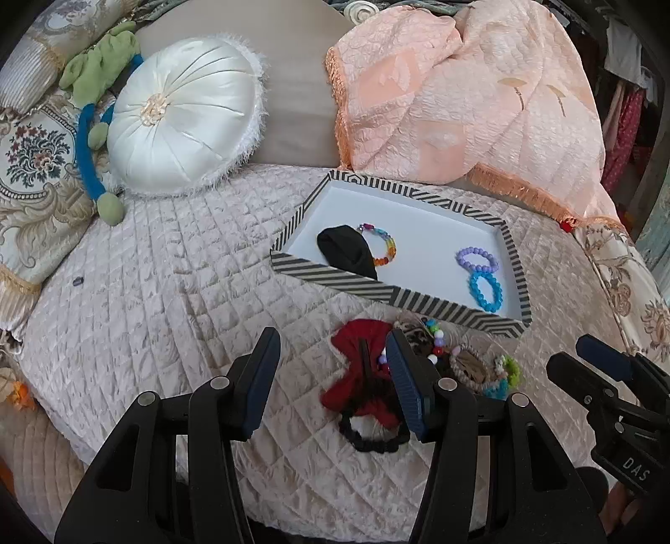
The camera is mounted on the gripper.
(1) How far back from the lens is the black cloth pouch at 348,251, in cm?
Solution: Roughly 28.5 centimeters.
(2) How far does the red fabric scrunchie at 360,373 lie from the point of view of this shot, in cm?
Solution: The camera is 21.8 centimeters from the red fabric scrunchie at 360,373.
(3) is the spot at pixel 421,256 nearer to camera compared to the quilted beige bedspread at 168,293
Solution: No.
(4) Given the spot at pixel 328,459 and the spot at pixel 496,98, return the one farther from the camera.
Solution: The spot at pixel 496,98 is further.
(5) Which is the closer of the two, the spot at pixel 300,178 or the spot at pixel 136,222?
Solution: The spot at pixel 136,222 is closer to the camera.
